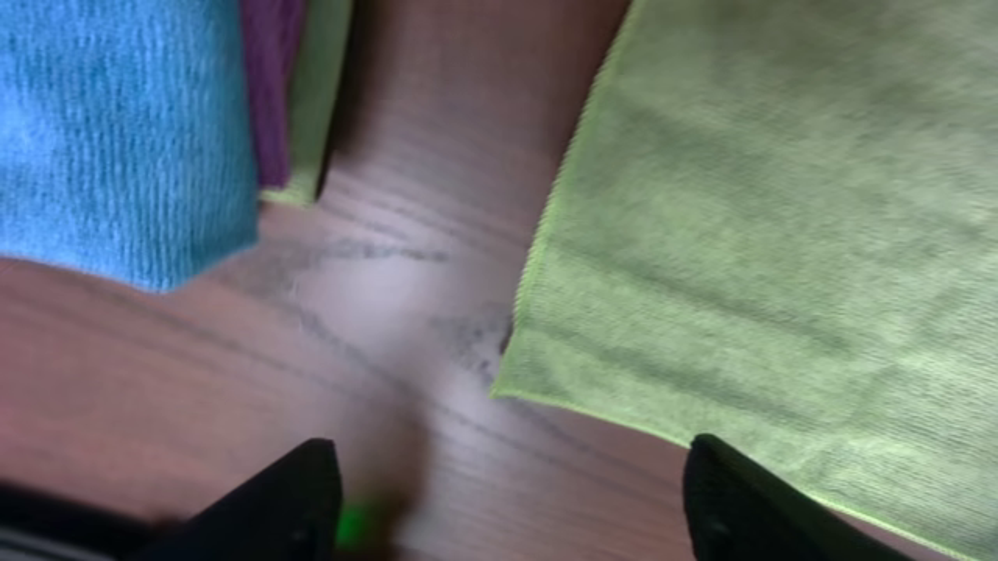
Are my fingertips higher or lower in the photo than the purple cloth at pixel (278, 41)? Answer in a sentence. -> The fingertips are lower in the photo.
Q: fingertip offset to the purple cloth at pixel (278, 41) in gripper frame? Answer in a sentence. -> You'd move 6.5 cm left, 7.1 cm up and 9.1 cm forward.
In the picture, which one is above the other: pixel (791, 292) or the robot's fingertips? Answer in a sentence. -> In the picture, pixel (791, 292) is above the robot's fingertips.
